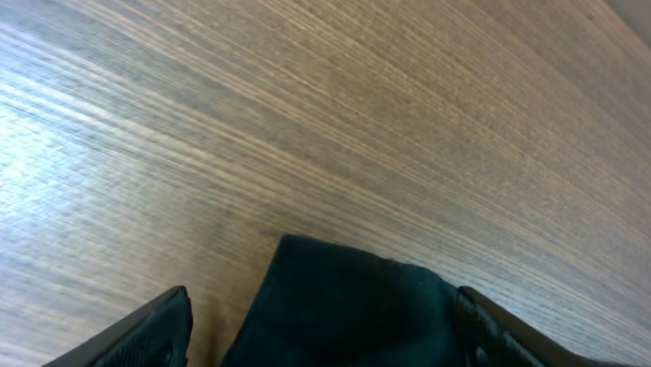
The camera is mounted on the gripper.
Query: Measure how far the surface at (325,190) and the surface at (459,138) are from each other. In cm, please.
Result: ~8.7 cm
Query: Which is farther away in this picture, the surface at (120,223) or the surface at (447,272)?
Result: the surface at (447,272)
Query: Depth estimate for the surface at (624,335), please. In cm, please.
Result: ~22.7 cm
Query: Compute the depth of the surface at (344,98) in camera coordinates. In cm, please.
Result: ~16.5 cm
Query: How much depth separates the surface at (325,190) from the surface at (459,138) (cm)?
Result: ~3.7 cm
